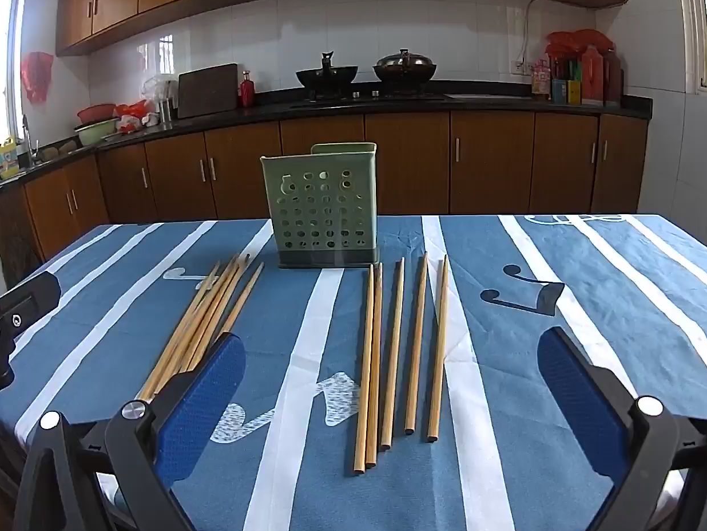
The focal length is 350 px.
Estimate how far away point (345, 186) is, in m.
0.398
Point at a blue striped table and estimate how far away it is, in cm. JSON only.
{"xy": [651, 318], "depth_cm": 30.0}
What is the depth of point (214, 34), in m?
1.749
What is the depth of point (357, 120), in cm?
148.5
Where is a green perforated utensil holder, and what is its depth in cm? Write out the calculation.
Pixel: (324, 215)
Edges: (269, 210), (375, 203)
Size in pixels = sqrt((375 - 269)^2 + (210 - 203)^2) = 106 px
True size ≈ 12.9 cm
Depth = focal length * true size / size in pixels = 350 * 12.9 / 106 = 42.6 cm
